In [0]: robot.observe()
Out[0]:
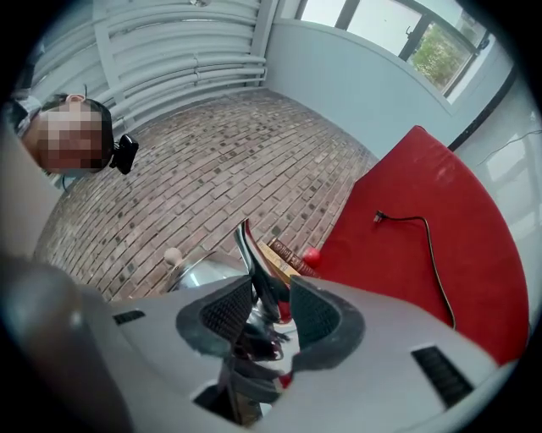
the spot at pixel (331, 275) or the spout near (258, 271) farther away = spot at pixel (331, 275)
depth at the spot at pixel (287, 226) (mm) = 624
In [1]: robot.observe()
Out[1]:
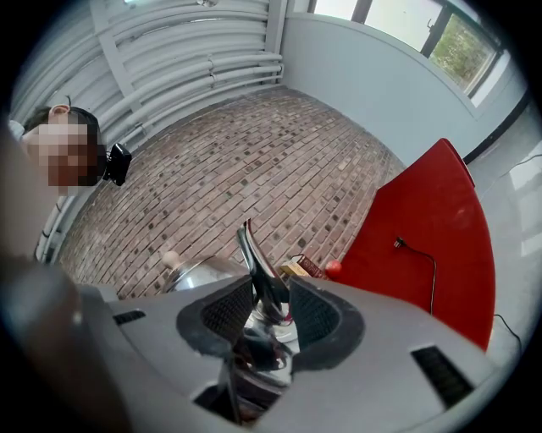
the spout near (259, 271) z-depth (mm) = 104
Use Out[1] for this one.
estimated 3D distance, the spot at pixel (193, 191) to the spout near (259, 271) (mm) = 739
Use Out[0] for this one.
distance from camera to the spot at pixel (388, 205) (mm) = 324
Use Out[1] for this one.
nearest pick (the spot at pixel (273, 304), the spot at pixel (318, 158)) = spot at pixel (273, 304)
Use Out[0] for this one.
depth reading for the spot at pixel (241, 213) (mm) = 601
